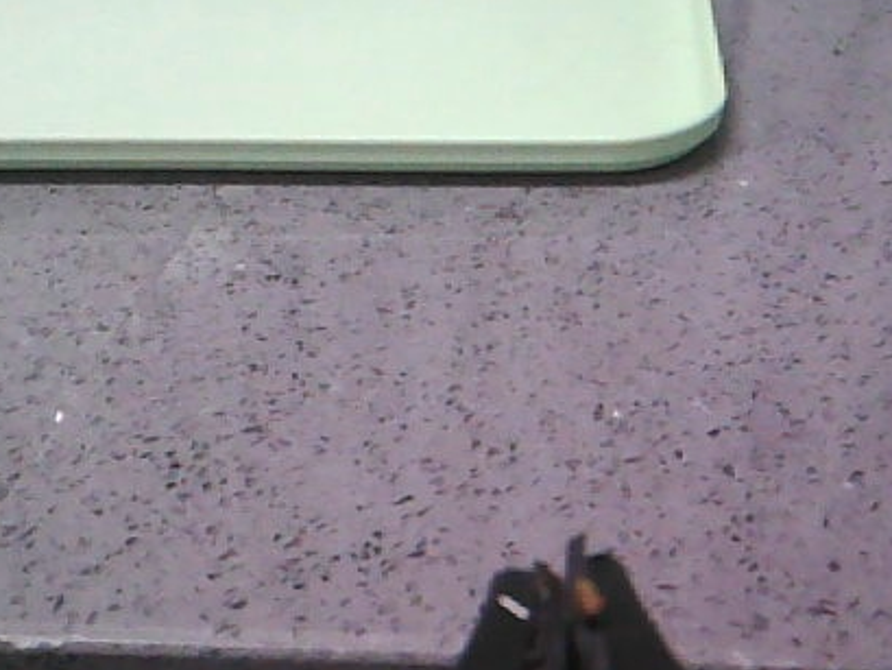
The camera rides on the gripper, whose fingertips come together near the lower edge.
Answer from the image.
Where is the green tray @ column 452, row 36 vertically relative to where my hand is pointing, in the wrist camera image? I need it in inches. up by 1.6
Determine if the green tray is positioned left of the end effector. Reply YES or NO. YES
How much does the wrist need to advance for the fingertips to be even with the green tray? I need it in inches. 12.2
